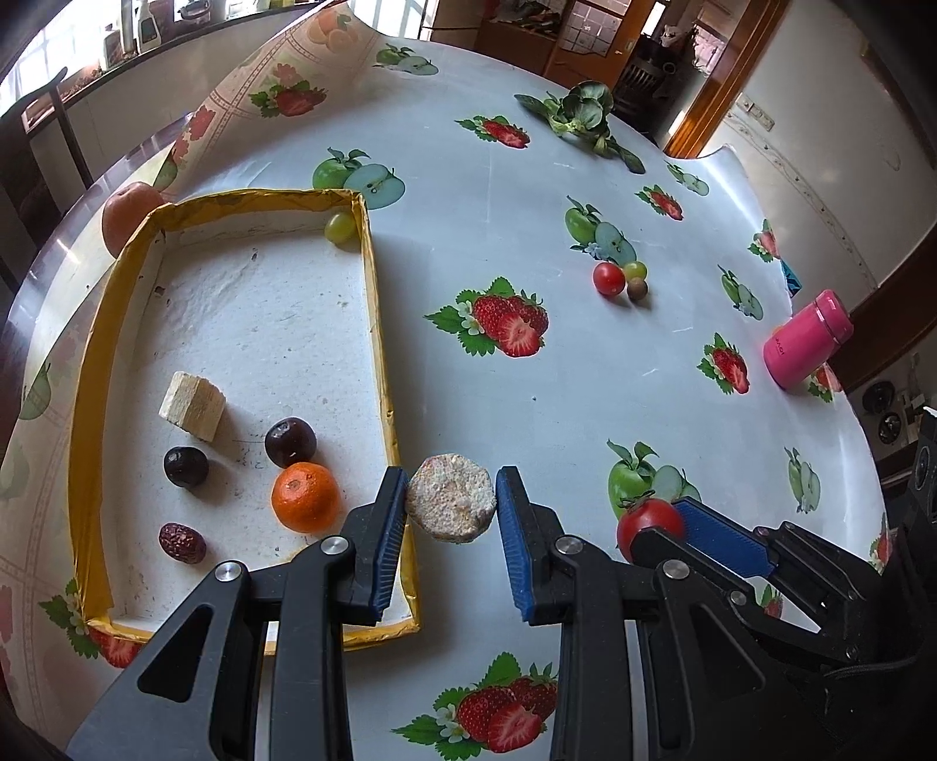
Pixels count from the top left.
In a photo editor, should I drag the crumbly-looking pale round cake at pixel (451,505) left or right to bring it horizontally closer to the brown fruit at pixel (637,288)?
right
Suppose the crumbly-looking pale round cake at pixel (451,505) stays put and the brown fruit at pixel (637,288) is blown away from it. Would the brown fruit at pixel (637,288) drift to the right in the photo?
yes
